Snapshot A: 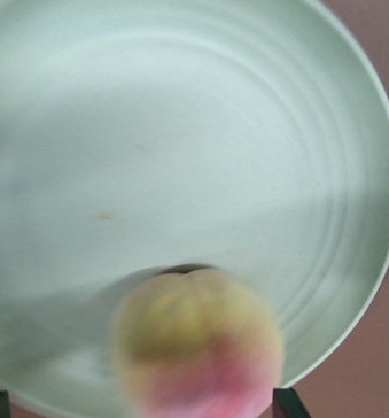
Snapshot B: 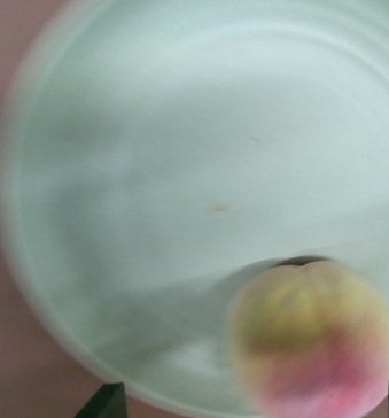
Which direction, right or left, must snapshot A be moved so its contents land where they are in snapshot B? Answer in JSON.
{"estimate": "right"}
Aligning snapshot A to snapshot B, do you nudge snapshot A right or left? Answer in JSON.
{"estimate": "right"}
